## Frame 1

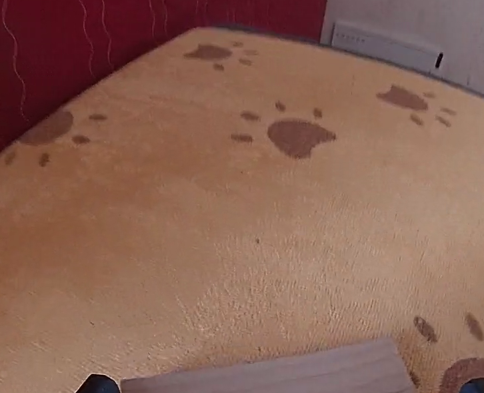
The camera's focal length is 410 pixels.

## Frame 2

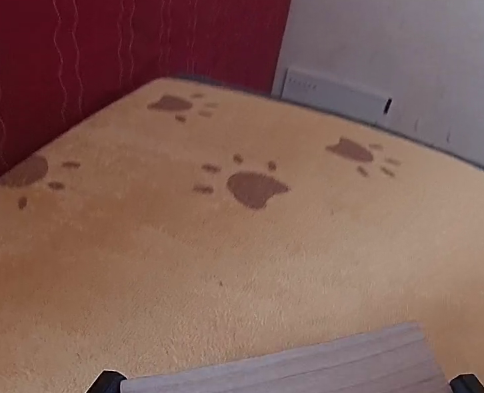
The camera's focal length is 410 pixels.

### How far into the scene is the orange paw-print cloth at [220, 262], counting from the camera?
around 20 centimeters

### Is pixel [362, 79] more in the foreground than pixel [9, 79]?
nope

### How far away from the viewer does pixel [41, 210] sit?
around 22 centimeters

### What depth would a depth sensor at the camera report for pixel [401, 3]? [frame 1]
around 125 centimeters

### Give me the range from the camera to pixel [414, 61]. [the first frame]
around 135 centimeters

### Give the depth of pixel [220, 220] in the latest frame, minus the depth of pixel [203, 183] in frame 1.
3 centimeters

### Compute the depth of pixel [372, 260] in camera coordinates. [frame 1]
around 17 centimeters

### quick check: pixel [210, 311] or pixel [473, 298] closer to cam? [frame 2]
pixel [210, 311]

